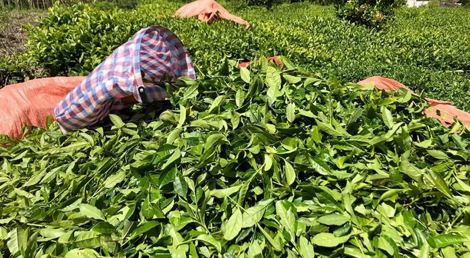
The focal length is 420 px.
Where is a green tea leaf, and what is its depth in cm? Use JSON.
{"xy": [328, 240], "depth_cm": 77.2}
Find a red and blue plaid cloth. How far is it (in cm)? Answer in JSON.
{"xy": [125, 78], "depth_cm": 122.0}
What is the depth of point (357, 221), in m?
0.807
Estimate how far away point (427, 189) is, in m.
0.852
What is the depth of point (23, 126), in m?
1.405
